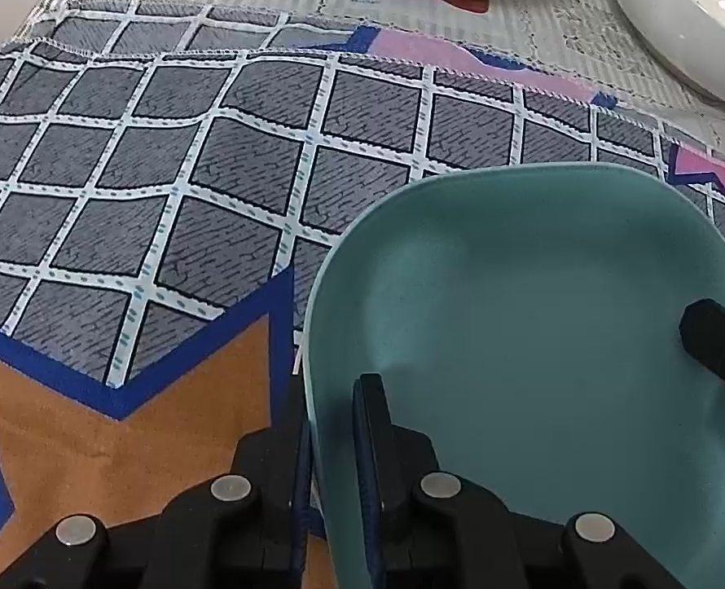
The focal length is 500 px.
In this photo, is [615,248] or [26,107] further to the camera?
[26,107]

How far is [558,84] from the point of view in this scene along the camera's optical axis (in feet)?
0.730

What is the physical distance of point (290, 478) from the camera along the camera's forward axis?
0.279 ft

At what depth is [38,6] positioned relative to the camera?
8.91 inches

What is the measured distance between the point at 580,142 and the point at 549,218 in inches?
3.51

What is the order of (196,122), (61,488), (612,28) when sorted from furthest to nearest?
(612,28) > (196,122) > (61,488)

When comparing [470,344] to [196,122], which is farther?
[196,122]

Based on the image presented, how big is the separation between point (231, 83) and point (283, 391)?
12.9cm

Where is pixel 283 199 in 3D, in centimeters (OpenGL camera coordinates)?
(-2.9, 3.4, -18.0)

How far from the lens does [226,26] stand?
22.1 centimetres

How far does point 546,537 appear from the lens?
2.95 inches

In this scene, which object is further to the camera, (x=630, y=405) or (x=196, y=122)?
(x=196, y=122)

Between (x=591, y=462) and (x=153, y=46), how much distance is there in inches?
10.19

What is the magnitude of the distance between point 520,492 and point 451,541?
0.250 ft

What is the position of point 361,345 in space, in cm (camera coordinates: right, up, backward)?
(0.0, -1.4, -14.1)

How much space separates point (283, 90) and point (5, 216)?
0.127 metres

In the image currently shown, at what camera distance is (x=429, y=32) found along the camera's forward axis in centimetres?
24.4

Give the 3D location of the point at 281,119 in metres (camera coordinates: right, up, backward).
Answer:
(-0.032, 0.070, -0.189)

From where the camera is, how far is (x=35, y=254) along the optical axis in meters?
0.152

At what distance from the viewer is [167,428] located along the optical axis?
0.137 meters

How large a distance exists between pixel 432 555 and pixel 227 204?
0.134 m

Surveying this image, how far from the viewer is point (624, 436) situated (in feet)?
0.476

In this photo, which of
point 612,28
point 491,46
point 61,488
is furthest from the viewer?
point 612,28
